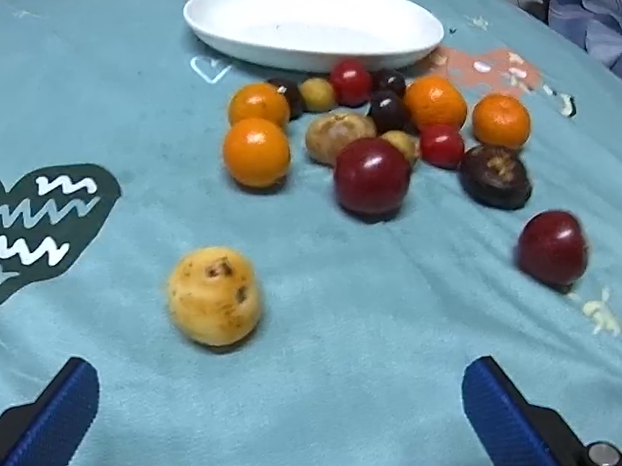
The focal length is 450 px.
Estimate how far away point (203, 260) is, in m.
0.170
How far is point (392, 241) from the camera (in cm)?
22.3
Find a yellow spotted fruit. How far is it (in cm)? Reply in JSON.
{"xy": [215, 296], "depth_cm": 16.4}
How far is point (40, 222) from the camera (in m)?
0.223
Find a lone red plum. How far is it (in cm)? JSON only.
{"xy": [554, 251], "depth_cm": 18.9}
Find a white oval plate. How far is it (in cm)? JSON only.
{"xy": [316, 24], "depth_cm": 44.9}
